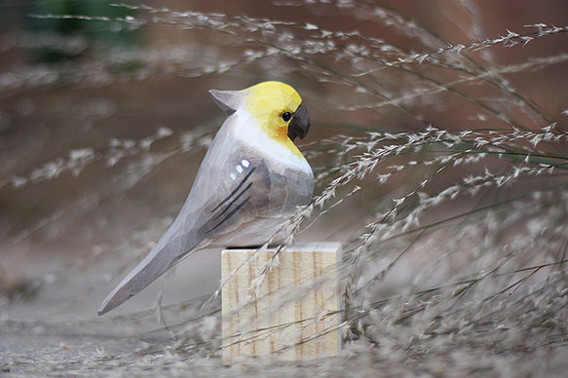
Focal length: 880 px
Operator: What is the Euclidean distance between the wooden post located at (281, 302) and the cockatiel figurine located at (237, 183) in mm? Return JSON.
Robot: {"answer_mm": 43}
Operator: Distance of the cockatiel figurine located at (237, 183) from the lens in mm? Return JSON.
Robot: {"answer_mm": 300}
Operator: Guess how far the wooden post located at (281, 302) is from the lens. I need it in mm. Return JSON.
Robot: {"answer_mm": 293}
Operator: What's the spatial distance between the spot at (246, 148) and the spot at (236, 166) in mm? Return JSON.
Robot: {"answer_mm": 7}
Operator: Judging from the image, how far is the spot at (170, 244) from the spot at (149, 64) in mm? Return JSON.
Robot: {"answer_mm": 74}
